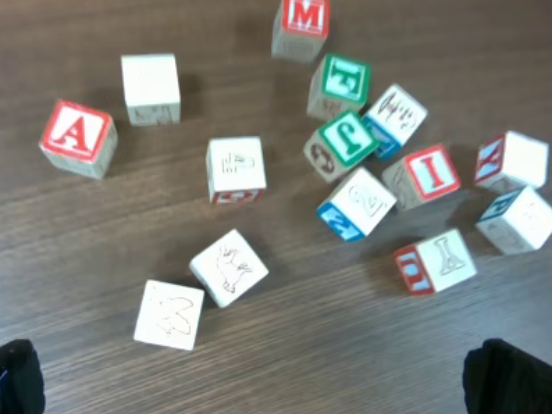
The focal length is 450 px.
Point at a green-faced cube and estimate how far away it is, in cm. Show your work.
Position in the image: (341, 145)
Endpoints: (314, 165), (363, 124)
Span in the image = sqrt((363 - 314)^2 + (165 - 124)^2) = 64 px
True span: about 3.9 cm
Distance = focal length * true span / span in the image = 450 * 3.9 / 64 = 27.4 cm
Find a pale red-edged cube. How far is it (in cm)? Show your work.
Position in the image: (421, 179)
Endpoints: (411, 155), (429, 200)
Span in the image = sqrt((429 - 411)^2 + (200 - 155)^2) = 48 px
True span: about 2.9 cm
Distance = focal length * true span / span in the image = 450 * 2.9 / 48 = 27.2 cm
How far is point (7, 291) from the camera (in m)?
0.243
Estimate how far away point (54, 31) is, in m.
0.285
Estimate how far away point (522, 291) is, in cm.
29.7
